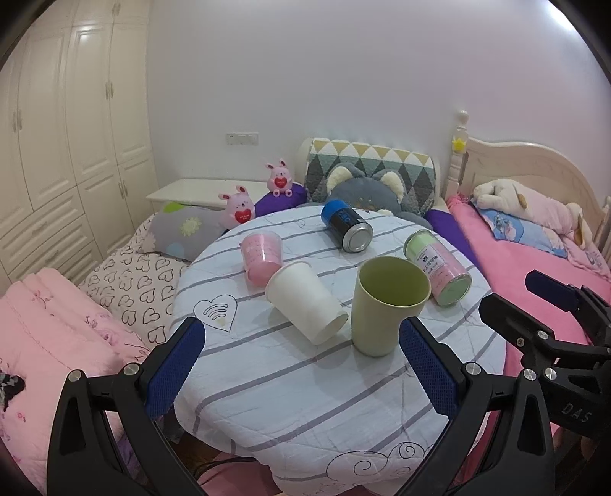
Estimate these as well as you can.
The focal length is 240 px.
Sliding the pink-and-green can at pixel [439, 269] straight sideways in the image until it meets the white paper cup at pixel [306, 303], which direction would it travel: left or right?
left
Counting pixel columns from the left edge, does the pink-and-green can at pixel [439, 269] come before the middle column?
no
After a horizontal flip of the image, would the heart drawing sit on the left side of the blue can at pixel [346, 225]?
no
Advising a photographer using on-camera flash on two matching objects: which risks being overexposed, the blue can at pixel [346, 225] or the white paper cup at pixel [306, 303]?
the white paper cup
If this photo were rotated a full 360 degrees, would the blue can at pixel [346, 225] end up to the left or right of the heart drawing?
right
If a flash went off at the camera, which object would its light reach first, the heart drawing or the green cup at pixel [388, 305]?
the green cup
